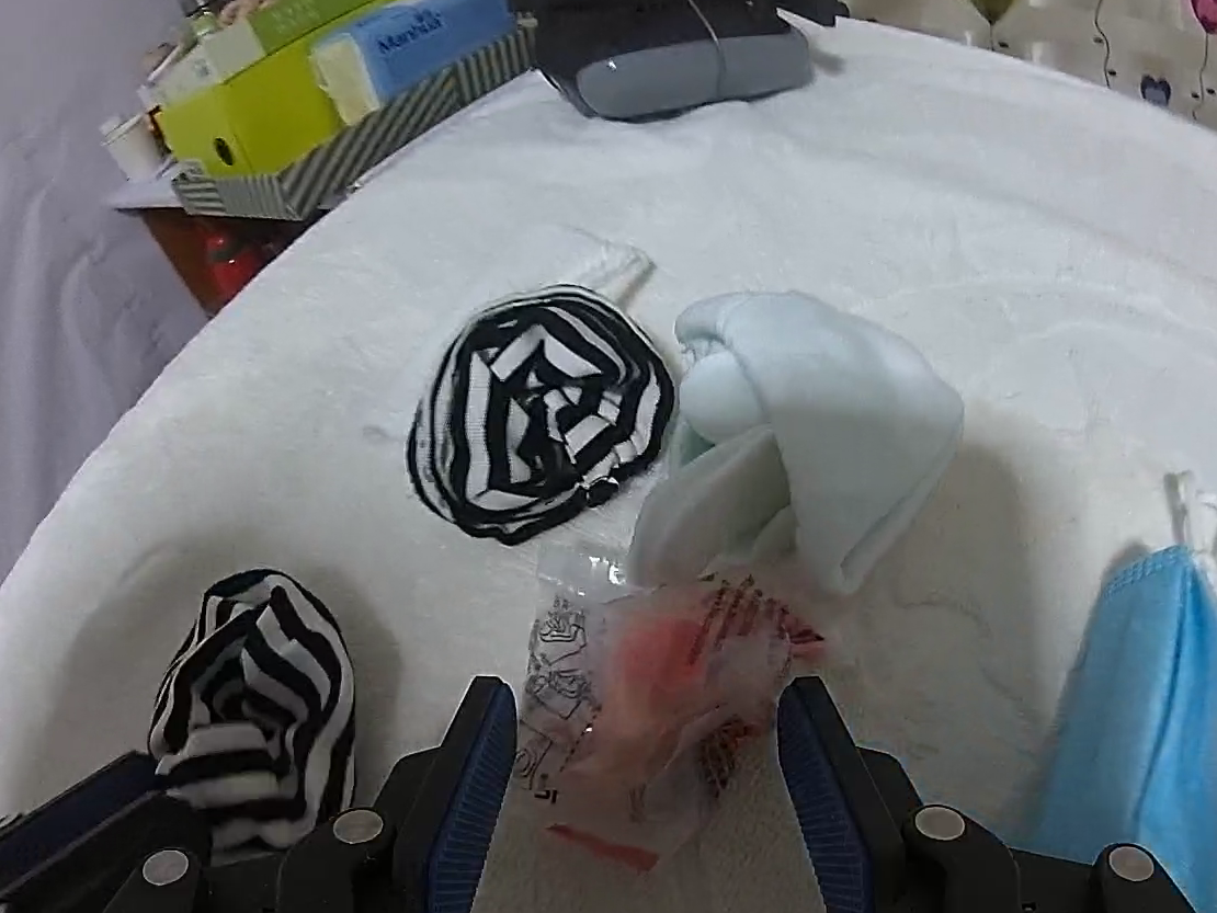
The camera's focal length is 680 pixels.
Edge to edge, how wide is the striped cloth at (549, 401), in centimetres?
6.8
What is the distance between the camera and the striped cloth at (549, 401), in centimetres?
15.7
